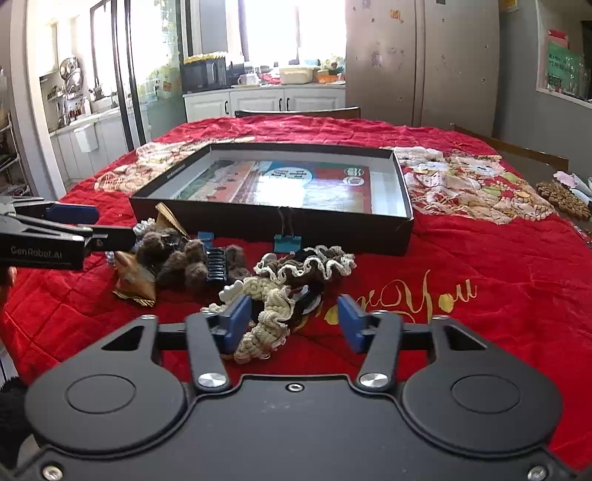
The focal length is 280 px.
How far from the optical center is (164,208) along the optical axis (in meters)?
0.26

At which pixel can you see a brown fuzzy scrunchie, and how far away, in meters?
(185, 263), 0.210 meters

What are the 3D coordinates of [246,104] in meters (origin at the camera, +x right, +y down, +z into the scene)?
(-0.368, -0.982, 1.935)

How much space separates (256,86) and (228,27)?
2.655 feet

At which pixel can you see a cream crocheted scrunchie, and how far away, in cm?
[266, 315], 16.6 cm

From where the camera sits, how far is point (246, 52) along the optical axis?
2112 mm

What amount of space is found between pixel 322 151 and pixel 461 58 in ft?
4.48

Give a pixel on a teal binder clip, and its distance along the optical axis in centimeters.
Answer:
[288, 242], 26.3 centimeters

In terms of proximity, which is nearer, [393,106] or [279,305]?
[279,305]

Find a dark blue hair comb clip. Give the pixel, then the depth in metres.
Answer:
(216, 264), 0.212 metres

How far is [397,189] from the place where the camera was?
1.069 ft

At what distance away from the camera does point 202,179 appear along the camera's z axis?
408 millimetres

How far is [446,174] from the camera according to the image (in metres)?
0.42

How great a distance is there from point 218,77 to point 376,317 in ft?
7.48

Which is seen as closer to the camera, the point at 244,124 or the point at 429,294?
the point at 429,294

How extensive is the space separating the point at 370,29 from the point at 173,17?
70.54 inches

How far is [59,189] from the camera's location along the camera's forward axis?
43.98 inches

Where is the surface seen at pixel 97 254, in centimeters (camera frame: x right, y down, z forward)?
(-23.6, 2.5, 26.8)

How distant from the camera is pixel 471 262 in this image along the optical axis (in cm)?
23.3

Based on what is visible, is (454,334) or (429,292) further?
(429,292)

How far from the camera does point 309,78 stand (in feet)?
6.20
